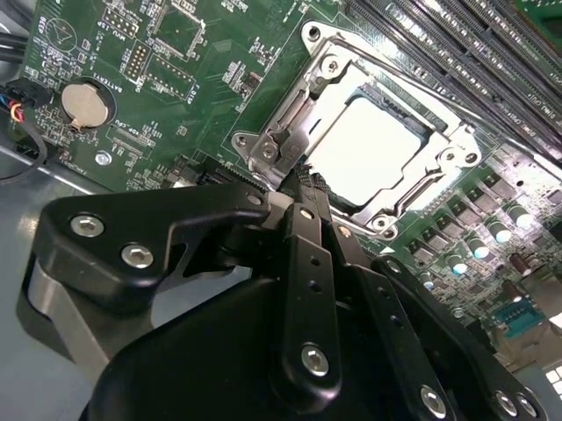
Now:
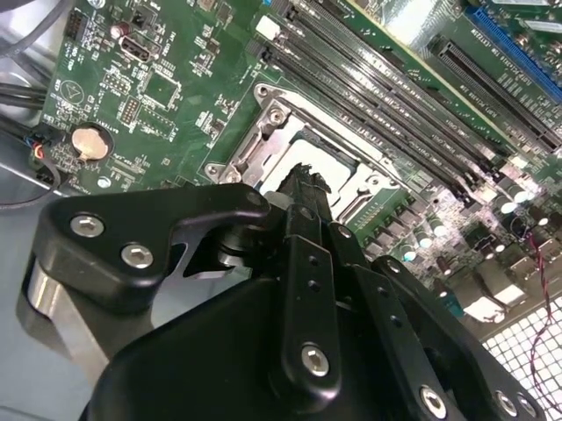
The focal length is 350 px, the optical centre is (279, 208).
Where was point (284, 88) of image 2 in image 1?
[342, 28]
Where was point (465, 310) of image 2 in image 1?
[551, 319]
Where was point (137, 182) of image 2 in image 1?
[145, 159]
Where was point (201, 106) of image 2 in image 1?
[231, 54]
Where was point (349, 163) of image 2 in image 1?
[419, 132]
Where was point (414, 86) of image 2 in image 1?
[518, 21]
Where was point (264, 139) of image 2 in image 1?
[313, 97]
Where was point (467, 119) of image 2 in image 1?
out of view
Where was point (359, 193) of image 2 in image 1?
[427, 172]
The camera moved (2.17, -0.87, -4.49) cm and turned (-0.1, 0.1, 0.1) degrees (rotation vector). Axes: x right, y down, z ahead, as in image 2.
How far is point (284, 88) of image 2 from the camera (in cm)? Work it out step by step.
Match in image 1: (342, 28)
Lens distortion: small
Without the rotation = (342, 28) rotated by (0.1, -0.1, -0.1) degrees = (341, 27)
Disparity in y = 27 − 88 = -61 px
Pixels from centre = 27 − 208 = -181 px
Depth = (focal length × move down − pixels from centre × move ahead) / disparity = (350 × (-0.87) − (-181) × (-4.49)) / (-61) = (-304.5 − 812.69) / (-61) = -1117.19 / (-61) = 18.3 cm
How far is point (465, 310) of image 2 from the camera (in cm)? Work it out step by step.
Match in image 1: (551, 319)
Lens distortion: small
Without the rotation = (551, 319) rotated by (0.1, -0.1, -0.1) degrees = (550, 318)
Disparity in x = 550 − 465 = 85 px
Pixels from centre = 550 − 279 = 271 px
Depth = (focal length × move right − pixels from centre × move ahead) / disparity = (350 × 2.17 − 271 × (-4.49)) / 85 = (759.5 − (-1216.79)) / 85 = 1976.29 / 85 = 23.3 cm
